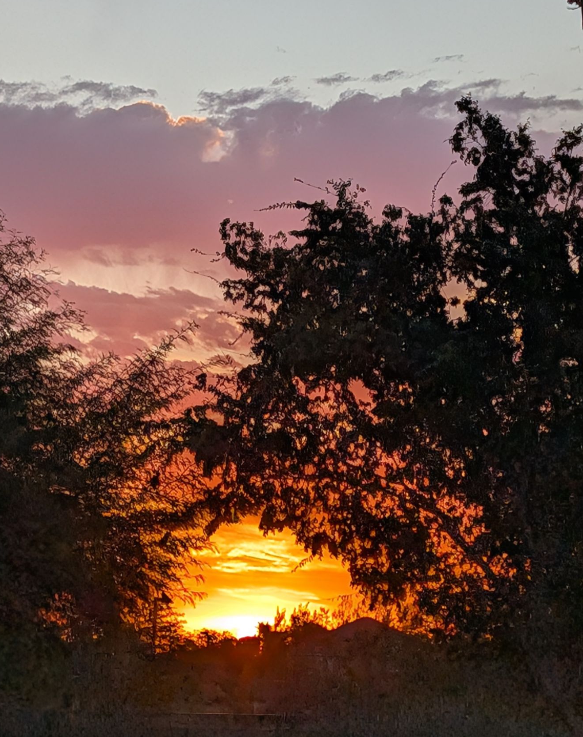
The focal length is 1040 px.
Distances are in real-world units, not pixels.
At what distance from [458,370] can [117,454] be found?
40.5 ft

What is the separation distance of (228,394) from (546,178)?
6394 mm

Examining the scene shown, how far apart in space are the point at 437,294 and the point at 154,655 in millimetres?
13327

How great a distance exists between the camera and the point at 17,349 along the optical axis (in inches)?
998

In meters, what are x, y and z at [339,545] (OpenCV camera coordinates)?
(0.77, 2.88, 17.01)

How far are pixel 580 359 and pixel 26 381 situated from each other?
1450 centimetres

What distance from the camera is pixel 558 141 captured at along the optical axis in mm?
17392

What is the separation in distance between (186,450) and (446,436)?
6.33 m

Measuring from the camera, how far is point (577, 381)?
1576 centimetres

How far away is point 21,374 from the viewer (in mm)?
25393

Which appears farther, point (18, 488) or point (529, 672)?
point (18, 488)

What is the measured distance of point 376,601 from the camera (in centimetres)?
1663

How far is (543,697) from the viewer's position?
1587 cm

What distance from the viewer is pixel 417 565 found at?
53.2 feet

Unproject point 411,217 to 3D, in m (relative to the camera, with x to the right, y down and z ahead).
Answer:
(2.02, -2.55, 17.64)

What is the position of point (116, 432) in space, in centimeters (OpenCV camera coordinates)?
(-434, 159, 2584)

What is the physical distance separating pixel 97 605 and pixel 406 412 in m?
12.0

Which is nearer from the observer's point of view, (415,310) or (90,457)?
(415,310)

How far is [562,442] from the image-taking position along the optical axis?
15.8 m

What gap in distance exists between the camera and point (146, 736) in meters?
21.2
